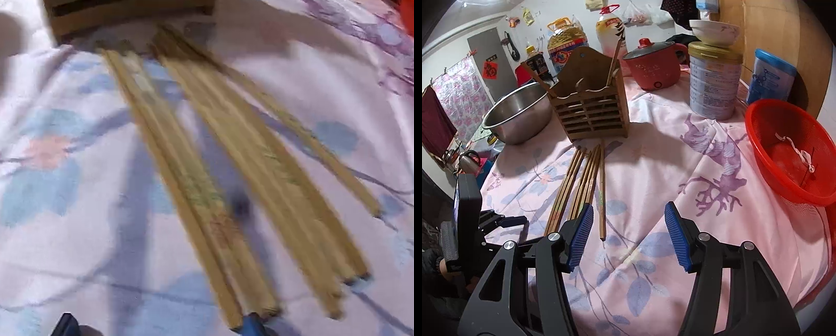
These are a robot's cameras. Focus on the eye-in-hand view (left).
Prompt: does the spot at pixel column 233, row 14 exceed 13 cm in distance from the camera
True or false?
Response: True

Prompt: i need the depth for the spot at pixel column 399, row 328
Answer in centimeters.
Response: 12.5 cm

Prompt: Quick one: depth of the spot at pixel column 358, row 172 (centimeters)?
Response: 17.9 cm

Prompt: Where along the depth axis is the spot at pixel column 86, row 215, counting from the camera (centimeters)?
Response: 13.7 cm

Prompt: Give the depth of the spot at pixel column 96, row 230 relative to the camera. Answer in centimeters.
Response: 13.4 cm

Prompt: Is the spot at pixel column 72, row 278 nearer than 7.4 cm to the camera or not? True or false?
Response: False

